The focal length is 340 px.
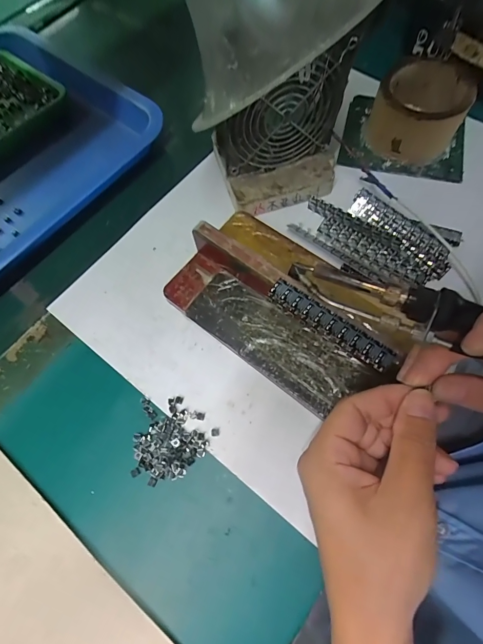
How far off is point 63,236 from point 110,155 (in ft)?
0.378

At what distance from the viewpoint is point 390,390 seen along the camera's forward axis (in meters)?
0.205

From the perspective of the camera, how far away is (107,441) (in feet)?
0.978

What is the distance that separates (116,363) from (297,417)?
17.7 centimetres

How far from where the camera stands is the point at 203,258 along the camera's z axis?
35.2 centimetres

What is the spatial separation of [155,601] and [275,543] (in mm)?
98

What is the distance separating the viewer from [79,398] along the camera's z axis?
316 millimetres

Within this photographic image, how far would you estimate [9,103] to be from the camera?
18.42 inches

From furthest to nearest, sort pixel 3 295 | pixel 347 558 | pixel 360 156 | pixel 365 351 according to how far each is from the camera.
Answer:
pixel 360 156
pixel 3 295
pixel 365 351
pixel 347 558

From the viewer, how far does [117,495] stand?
28.1 centimetres

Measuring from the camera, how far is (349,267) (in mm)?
348

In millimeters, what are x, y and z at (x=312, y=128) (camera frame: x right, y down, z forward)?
(72, -197, 347)

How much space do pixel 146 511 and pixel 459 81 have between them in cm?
52.9

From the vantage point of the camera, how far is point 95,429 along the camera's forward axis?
0.997 feet

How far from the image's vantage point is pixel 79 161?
1.409 ft

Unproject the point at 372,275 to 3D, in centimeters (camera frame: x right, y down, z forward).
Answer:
(13.2, -4.7, 34.4)

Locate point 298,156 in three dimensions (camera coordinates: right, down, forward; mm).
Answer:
(62, -182, 373)

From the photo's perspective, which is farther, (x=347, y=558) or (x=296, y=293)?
(x=296, y=293)

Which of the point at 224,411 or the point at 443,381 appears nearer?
the point at 443,381

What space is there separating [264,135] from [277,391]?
0.247m

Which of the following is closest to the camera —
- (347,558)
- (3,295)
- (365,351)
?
(347,558)

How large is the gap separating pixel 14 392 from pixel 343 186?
0.410 meters
